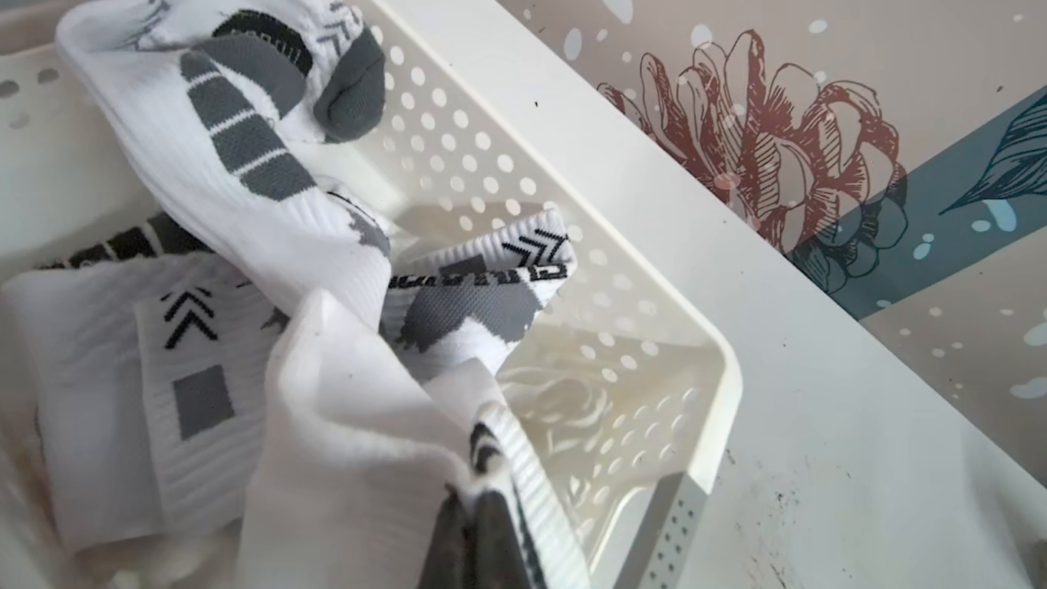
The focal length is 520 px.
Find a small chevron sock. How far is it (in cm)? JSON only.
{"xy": [465, 300], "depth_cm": 20.4}
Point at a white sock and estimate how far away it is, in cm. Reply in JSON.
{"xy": [71, 306], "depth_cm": 16.2}
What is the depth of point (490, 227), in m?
0.270
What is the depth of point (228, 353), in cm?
16.7
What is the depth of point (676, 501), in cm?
17.1
